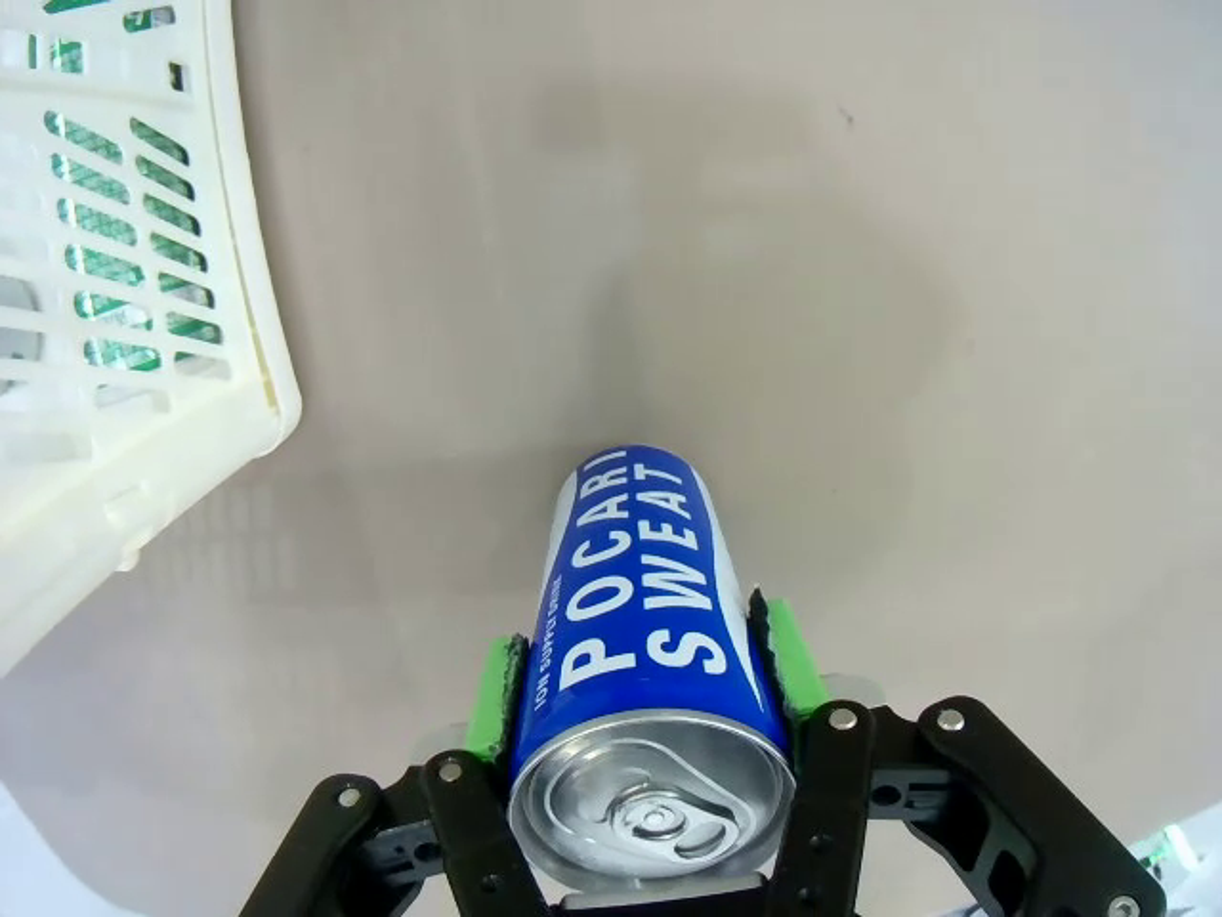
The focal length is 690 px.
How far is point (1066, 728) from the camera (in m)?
0.271
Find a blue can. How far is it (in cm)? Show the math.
Position in the image: (644, 629)
Edges: (524, 679), (757, 652)
Size in pixels = √((757 - 524)² + (679 - 652)²) = 235 px
Real size ≈ 4.4 cm
Depth = focal length · real size / size in pixels = 690 · 4.4 / 235 = 12.9 cm
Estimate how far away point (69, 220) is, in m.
0.119
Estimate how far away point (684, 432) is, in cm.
22.4
